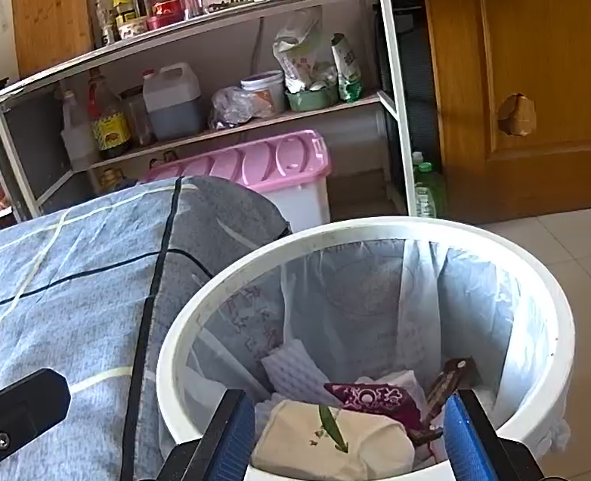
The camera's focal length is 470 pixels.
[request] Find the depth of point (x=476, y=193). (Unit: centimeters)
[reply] Point (x=476, y=193) sits about 124.6 cm away.
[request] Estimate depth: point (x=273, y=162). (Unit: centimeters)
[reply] I'd estimate 115.2 cm.
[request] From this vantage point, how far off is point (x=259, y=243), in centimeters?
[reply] Depth: 56.9 cm.
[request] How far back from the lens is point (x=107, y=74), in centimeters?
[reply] It's about 129.6 cm away.
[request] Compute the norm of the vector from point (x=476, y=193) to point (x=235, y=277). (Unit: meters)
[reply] I'd say 1.079 m.
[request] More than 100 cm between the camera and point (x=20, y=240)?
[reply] No
